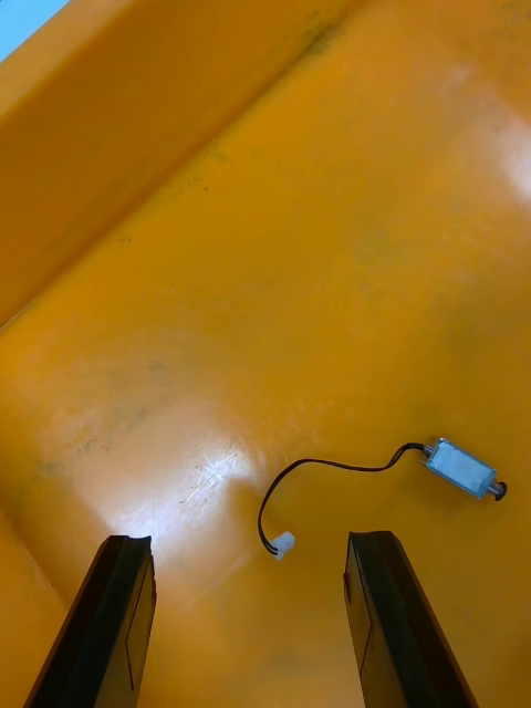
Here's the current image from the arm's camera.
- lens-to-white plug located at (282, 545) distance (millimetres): 152
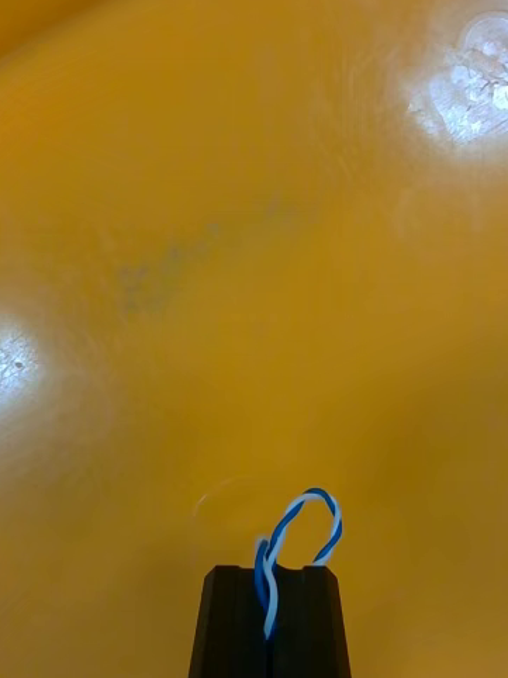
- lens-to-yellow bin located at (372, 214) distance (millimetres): 132
